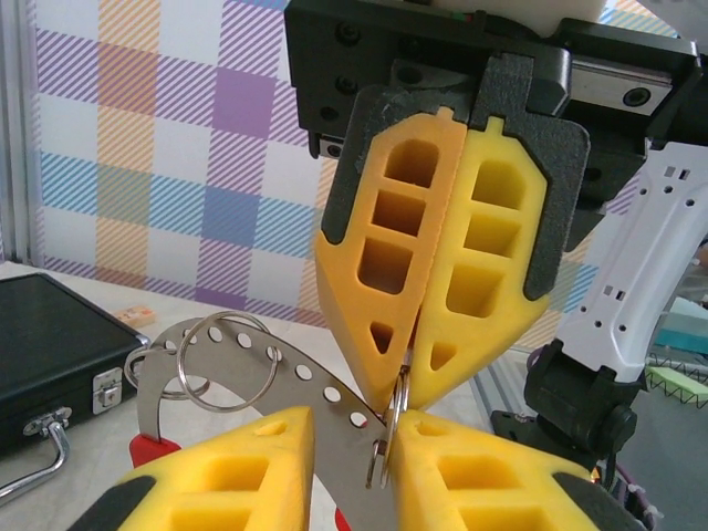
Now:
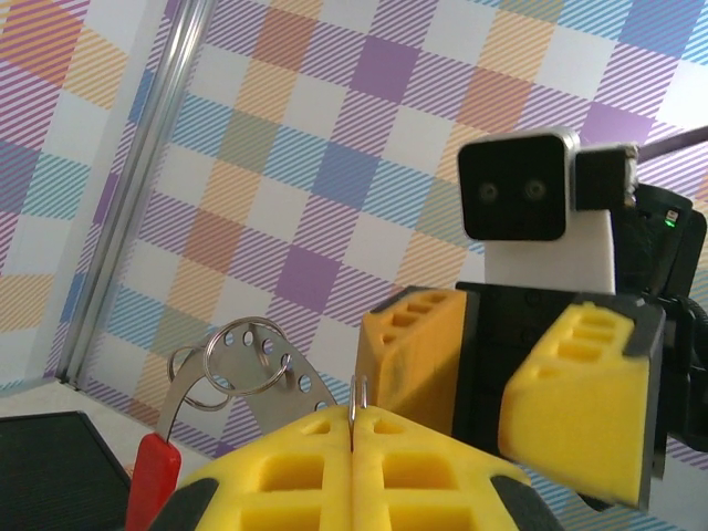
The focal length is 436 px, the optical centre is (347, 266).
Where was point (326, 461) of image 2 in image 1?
on the gripper
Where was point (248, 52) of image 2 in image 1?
out of view
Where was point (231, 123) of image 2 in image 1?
out of view
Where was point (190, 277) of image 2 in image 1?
[115, 126]
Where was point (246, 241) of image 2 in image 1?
[165, 73]
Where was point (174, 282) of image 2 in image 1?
[99, 136]
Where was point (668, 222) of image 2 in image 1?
moved
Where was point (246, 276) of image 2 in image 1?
[176, 113]
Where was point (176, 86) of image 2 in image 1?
out of view
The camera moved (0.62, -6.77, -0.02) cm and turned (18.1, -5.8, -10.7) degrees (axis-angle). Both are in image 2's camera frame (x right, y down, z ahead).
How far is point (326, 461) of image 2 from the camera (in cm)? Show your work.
In image 1: it moves with the camera, so can't triangulate
Depth ≈ 6.9 cm
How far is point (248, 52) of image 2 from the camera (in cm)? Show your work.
In image 1: out of view, so can't triangulate
Depth ≈ 71.9 cm
